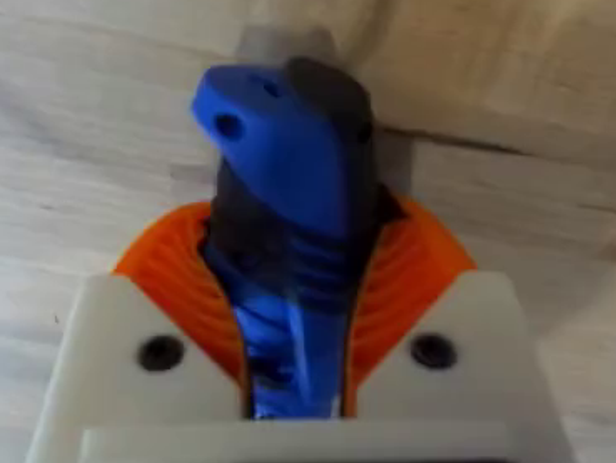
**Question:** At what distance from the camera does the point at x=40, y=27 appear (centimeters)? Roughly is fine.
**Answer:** 17

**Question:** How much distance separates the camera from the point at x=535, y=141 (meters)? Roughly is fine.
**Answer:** 0.20

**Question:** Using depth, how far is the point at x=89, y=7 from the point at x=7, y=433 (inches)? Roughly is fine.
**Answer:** 8

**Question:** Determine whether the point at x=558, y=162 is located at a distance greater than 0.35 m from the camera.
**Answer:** no

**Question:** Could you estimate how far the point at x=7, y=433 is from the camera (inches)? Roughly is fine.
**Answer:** 11

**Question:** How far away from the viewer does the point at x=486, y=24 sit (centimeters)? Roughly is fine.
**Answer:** 18

